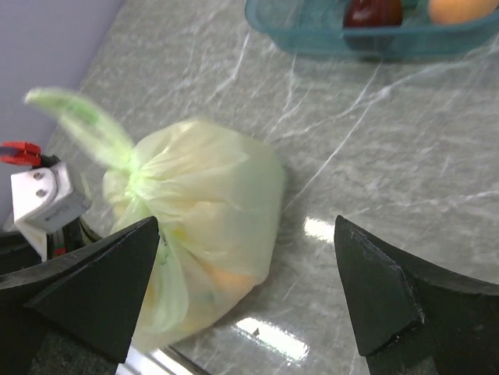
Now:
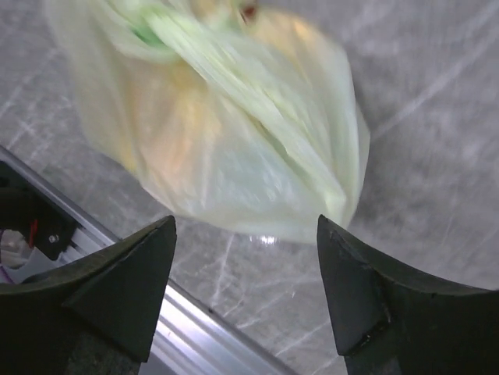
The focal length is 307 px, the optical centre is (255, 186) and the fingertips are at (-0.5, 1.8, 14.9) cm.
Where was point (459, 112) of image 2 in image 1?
[357, 160]
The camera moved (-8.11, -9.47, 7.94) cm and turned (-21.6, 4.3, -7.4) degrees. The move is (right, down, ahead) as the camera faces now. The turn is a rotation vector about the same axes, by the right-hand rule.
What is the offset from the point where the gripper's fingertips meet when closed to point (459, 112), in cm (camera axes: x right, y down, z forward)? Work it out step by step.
Same point in image 1: (357, 160)
Lens distortion: small
Corrected for the turn = (357, 160) rotated by (21.6, -4.3, 7.4) degrees = (351, 50)
Disparity in x = 351 - 459 = -108 px
Pixels from centre = 351 - 255 = 96 px
Depth = (focal length · move right - pixels from centre · move ahead) / disparity = (307 · (-8.11) - 96 · 7.94) / (-108) = (-2489.77 - 762.24) / (-108) = -3252.01 / (-108) = 30.1 cm
Right of the camera ≈ 20.3 cm
Down from the camera ≈ -7.3 cm
Offset = (right, down, depth) - fingertips = (20.3, -7.3, 30.1) - (-0.5, 1.8, 14.9) = (20.8, -9.1, 15.2) cm
Between the fingers? no
